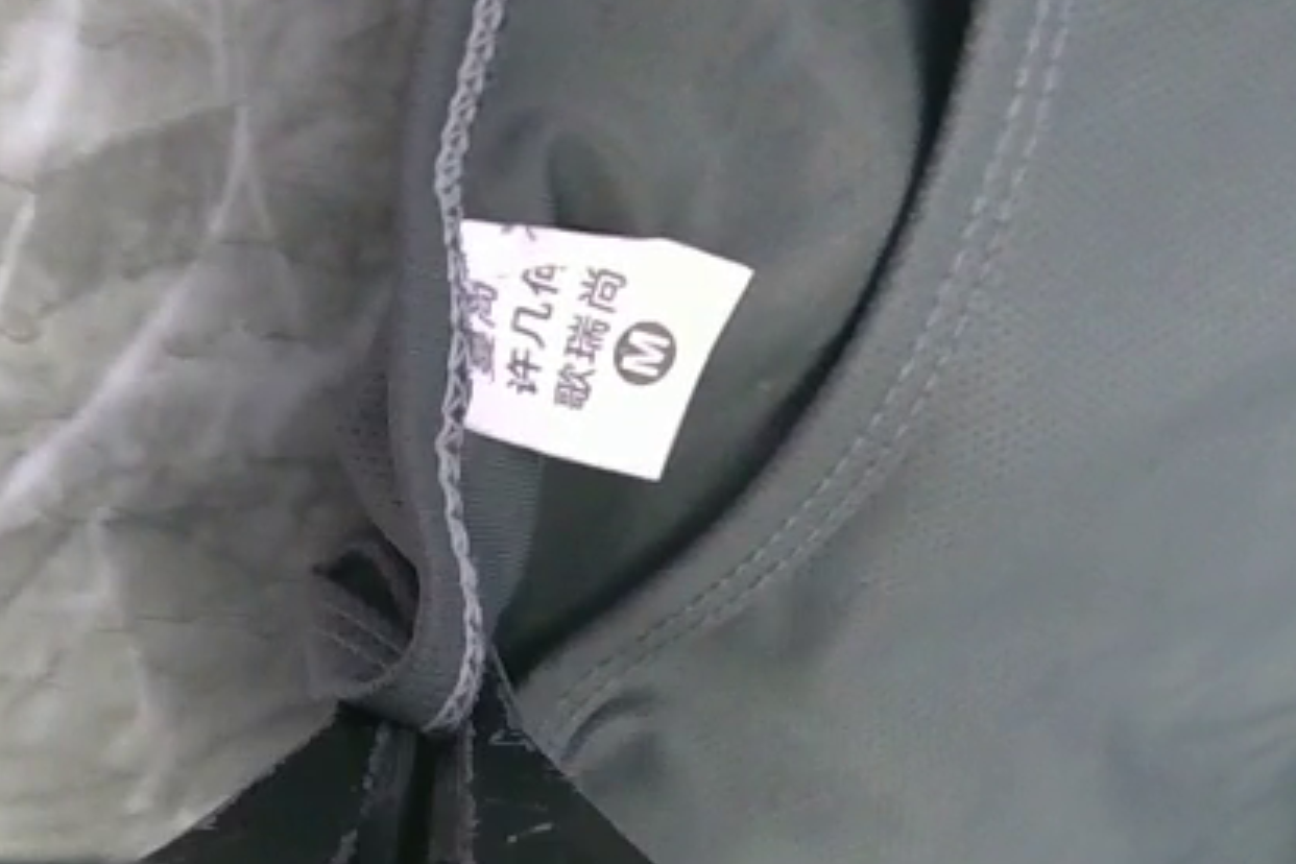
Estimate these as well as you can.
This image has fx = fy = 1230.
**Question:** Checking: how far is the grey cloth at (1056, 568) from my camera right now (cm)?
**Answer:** 15.0

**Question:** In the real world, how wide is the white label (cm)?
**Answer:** 2.5

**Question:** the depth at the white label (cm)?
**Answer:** 12.5

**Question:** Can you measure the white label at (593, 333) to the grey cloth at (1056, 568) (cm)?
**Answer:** 6.9

